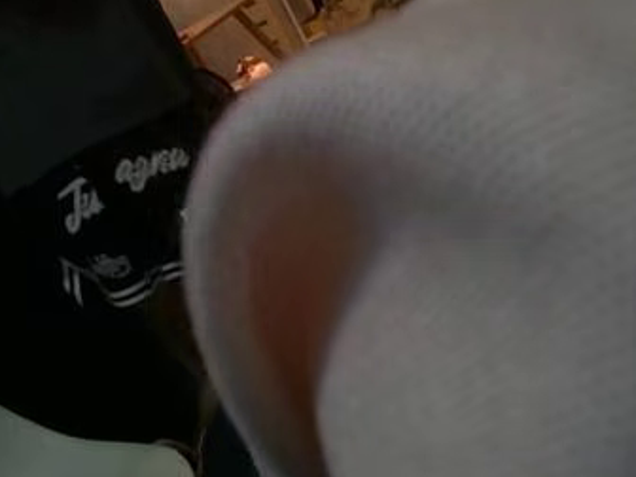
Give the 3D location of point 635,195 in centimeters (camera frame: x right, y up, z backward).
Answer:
(2.6, 0.4, -6.3)

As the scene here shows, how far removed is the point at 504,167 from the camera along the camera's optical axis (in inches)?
2.63

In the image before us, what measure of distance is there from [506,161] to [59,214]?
117.6 cm

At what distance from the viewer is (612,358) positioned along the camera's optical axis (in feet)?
0.22

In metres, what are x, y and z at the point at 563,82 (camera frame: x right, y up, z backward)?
(0.021, 0.013, -0.065)

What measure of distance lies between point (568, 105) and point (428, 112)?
0.039 feet

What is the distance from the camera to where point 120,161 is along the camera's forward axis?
1.15m

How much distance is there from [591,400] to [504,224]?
0.02 m

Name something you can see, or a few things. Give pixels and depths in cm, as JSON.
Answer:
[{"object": "pillow fabric", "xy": [610, 216], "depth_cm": 6.4}]

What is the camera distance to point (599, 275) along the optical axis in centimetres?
6.6

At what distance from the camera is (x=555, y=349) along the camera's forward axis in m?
0.07

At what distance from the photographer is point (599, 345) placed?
0.222ft

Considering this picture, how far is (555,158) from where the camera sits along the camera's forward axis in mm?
65

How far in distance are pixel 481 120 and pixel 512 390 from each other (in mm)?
25

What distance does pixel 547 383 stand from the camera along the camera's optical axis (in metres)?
0.07
